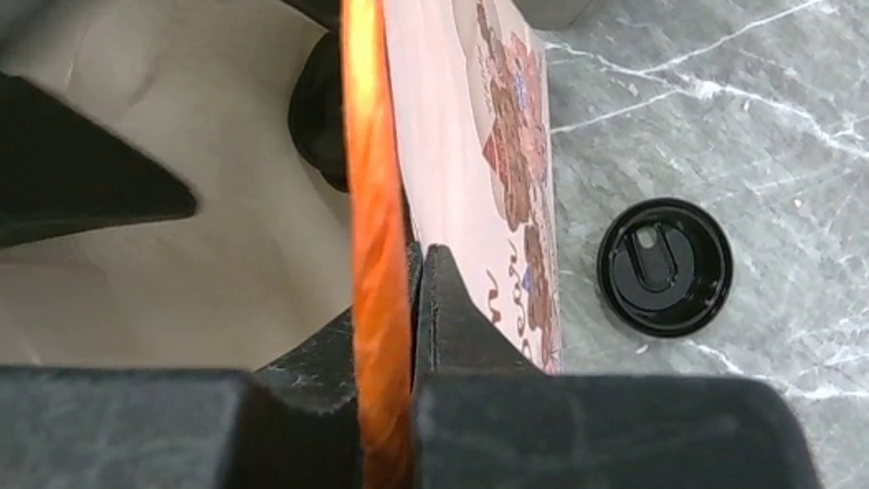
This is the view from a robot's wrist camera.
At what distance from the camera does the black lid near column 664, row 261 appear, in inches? The camera is separated from the black lid near column 664, row 261 by 17 inches.
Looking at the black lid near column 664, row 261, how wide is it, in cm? The real-world width of the black lid near column 664, row 261 is close to 9 centimeters.
